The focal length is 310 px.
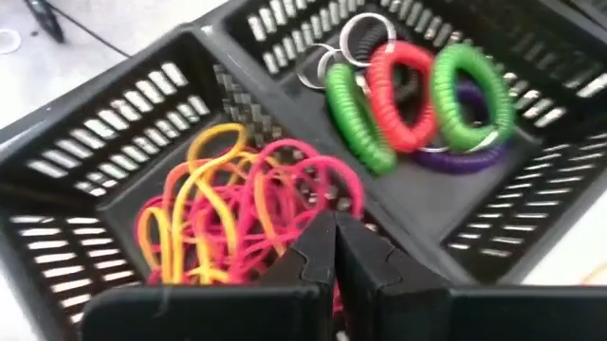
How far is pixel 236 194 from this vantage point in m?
0.144

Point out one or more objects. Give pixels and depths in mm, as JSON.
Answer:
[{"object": "tray", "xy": [238, 208], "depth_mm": 143}]

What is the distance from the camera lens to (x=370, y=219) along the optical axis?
113 mm

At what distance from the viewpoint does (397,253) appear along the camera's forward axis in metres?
0.072

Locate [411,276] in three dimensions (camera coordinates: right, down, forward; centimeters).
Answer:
(2.1, 2.1, 6.1)

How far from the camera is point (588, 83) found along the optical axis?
132 mm

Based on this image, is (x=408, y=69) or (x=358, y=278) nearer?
(x=358, y=278)

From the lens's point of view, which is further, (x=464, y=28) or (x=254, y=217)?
(x=464, y=28)

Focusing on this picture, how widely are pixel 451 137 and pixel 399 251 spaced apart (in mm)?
89

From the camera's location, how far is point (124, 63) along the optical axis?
0.133 meters

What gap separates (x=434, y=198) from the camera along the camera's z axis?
157 mm

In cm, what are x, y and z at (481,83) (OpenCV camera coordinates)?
(8.7, -4.5, 15.2)

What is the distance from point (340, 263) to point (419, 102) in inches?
4.18

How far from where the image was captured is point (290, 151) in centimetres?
12.9

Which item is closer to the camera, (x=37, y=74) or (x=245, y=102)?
(x=245, y=102)

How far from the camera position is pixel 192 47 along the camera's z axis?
140mm

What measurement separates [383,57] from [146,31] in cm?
162.0

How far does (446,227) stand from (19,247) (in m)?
0.182
